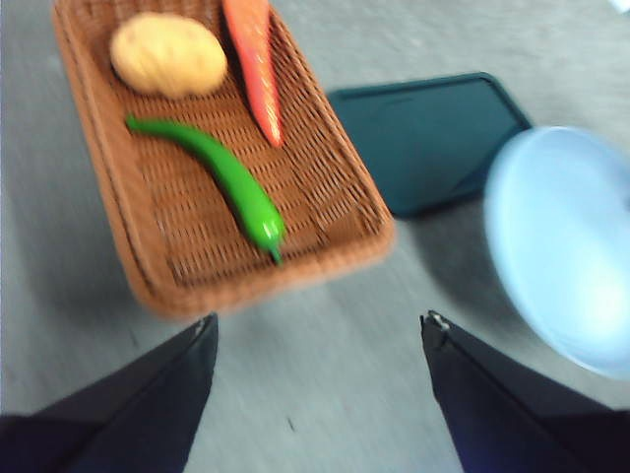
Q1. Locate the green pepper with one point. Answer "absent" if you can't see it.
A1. (230,184)

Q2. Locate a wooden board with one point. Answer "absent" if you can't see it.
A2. absent

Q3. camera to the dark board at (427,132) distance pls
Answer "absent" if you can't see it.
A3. 50.8 cm

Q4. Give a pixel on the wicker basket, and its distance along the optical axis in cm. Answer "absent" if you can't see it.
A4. (325,172), 38.6 cm

